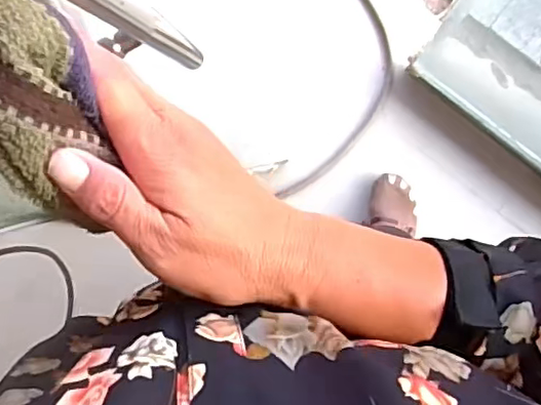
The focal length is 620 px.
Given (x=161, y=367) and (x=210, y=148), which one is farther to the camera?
(x=210, y=148)

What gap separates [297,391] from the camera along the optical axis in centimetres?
24.7

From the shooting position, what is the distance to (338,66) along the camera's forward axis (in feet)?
4.405

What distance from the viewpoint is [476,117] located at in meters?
1.287

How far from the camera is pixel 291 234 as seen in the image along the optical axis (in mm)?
293

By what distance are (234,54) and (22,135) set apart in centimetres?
120.5

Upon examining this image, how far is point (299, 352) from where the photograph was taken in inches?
10.59

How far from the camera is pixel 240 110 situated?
1.425 meters

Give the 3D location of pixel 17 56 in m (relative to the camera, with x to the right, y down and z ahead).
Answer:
(-0.096, -0.055, 0.235)

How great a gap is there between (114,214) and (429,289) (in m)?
0.151

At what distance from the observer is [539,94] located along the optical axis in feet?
4.151

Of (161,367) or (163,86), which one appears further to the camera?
(163,86)

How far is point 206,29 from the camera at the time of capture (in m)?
1.403

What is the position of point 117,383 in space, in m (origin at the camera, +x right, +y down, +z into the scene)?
(-0.059, 0.070, 0.247)

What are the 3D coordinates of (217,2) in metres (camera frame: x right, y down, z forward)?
(-0.121, -0.456, 1.389)

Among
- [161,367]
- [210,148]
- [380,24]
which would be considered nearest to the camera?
[161,367]

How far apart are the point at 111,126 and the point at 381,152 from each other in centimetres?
115.0

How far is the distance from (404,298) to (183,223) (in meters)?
0.112

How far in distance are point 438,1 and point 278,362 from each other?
121.2cm

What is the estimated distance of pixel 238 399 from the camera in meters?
0.244

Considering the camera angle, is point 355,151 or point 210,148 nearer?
point 210,148

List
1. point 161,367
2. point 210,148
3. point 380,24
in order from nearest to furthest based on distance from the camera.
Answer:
1. point 161,367
2. point 210,148
3. point 380,24

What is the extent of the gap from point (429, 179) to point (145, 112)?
1.185 meters
